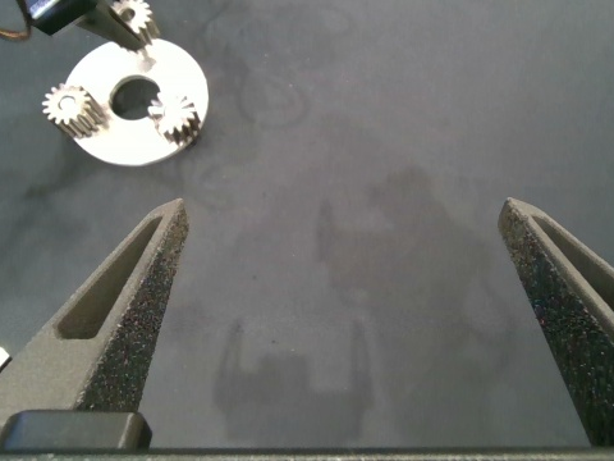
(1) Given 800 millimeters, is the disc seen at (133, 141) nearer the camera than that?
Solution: Yes.
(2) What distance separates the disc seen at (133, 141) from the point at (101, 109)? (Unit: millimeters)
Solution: 45
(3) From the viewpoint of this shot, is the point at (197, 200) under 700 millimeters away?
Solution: Yes.
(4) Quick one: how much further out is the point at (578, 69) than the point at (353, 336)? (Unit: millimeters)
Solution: 80
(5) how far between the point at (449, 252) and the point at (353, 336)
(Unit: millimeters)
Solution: 117
